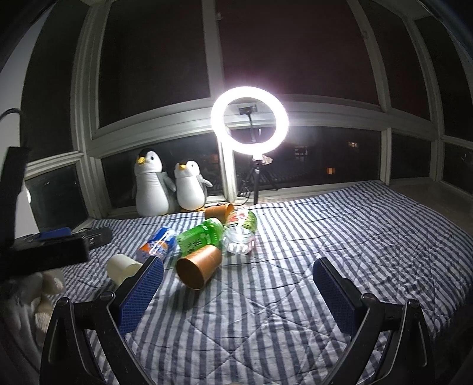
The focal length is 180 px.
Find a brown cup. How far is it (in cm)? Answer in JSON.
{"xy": [199, 266], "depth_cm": 32.1}
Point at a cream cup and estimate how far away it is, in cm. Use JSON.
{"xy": [123, 266], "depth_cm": 29.8}
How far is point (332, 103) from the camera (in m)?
0.680
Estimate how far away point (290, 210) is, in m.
0.640
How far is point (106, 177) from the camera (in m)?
0.804
